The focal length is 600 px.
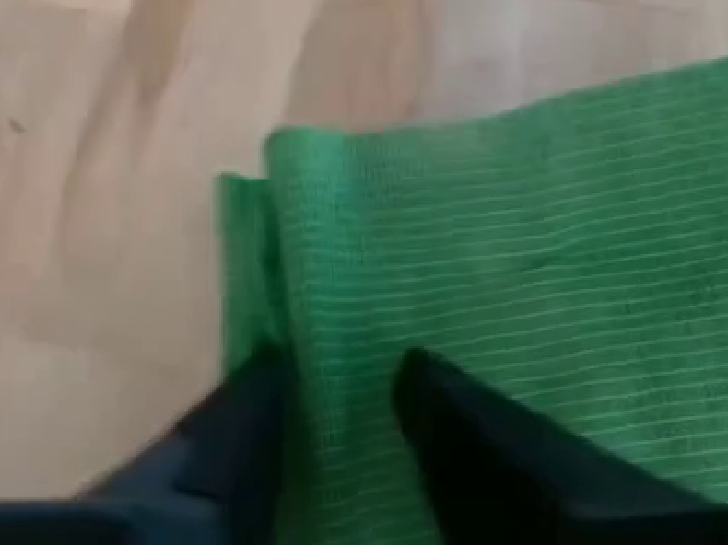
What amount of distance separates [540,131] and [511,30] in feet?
0.07

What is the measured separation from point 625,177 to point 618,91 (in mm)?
17

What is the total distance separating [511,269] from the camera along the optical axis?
0.11m

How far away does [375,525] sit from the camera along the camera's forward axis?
9.4 cm

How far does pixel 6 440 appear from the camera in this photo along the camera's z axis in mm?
88

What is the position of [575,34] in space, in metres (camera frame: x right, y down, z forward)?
(0.040, -0.046, 0.119)

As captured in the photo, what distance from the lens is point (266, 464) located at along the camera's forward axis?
8.0cm

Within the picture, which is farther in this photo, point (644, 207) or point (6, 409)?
point (644, 207)

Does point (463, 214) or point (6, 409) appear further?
point (463, 214)

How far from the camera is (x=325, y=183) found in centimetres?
10.9

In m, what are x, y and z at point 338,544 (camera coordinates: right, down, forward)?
(-0.004, 0.042, 0.092)

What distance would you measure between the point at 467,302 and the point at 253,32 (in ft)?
0.21

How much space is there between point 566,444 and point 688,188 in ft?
0.21

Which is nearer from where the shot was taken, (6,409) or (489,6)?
(6,409)

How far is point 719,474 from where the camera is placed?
97 millimetres

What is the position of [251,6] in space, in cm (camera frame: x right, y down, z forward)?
(-2.2, -5.1, 11.2)

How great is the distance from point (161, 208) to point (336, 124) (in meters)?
0.04

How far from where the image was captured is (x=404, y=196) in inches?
4.41

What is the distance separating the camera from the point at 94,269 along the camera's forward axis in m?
0.10

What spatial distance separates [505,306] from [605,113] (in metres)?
0.04

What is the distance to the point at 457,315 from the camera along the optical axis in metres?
0.10
